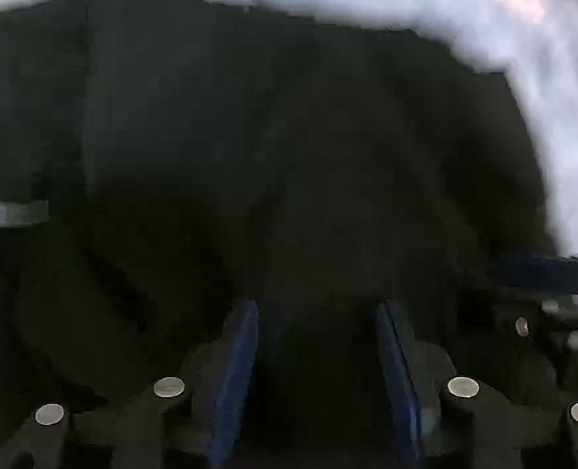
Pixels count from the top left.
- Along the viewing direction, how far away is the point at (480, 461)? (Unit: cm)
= 5.6
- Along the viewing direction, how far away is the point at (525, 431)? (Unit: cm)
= 6.4
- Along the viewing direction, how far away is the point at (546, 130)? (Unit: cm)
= 38.4
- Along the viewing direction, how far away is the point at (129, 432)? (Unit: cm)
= 6.7
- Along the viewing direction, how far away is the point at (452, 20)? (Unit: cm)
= 37.9
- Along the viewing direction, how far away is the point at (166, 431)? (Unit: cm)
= 7.0
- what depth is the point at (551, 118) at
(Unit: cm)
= 39.9
